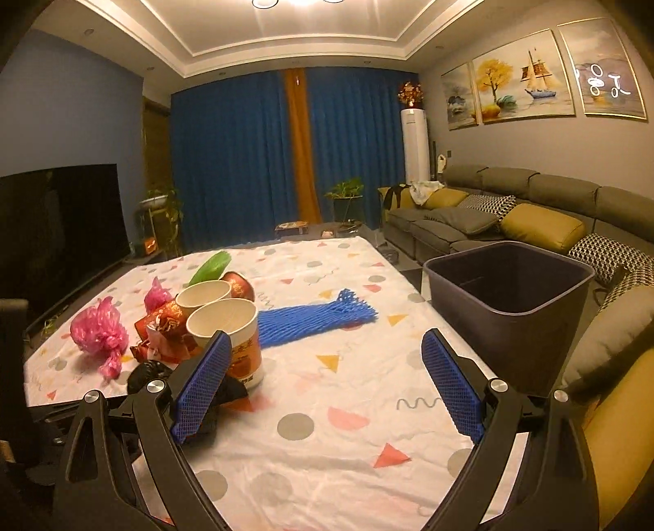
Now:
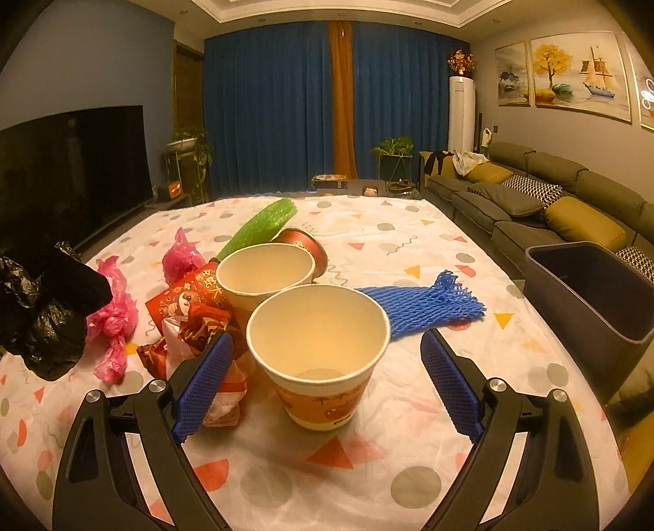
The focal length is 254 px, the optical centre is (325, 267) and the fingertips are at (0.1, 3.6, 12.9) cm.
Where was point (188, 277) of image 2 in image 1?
[161, 307]
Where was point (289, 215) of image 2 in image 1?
[225, 262]
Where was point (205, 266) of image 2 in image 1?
[172, 300]
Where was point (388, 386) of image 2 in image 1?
[286, 366]
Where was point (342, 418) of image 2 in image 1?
[246, 377]
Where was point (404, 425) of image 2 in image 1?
[292, 388]
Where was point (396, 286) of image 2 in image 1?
[306, 305]
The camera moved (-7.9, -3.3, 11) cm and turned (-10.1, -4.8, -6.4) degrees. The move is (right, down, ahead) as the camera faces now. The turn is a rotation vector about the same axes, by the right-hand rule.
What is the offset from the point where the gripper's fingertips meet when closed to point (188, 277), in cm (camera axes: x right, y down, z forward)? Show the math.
In image 1: (161, 307)
Lens distortion: too large to triangulate
Estimated depth ≈ 20.8 cm
Right of the camera ≈ -12.5 cm
Down from the camera ≈ 0.9 cm
Offset = (right, down, depth) - fingertips = (-12.5, 0.9, 20.8) - (0.1, 3.6, 12.9) = (-12.6, -2.7, 7.9) cm
Would closing now pinch that exact spot? no
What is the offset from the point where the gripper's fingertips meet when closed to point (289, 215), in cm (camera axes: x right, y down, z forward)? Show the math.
In image 1: (225, 262)
Lens distortion: too large to triangulate
Estimated depth ≈ 25.3 cm
Right of the camera ≈ -3.7 cm
Down from the camera ≈ -5.3 cm
Offset = (right, down, depth) - fingertips = (-3.7, -5.3, 25.3) - (0.1, 3.6, 12.9) = (-3.8, -8.9, 12.4) cm
Would closing now pinch that exact spot? no
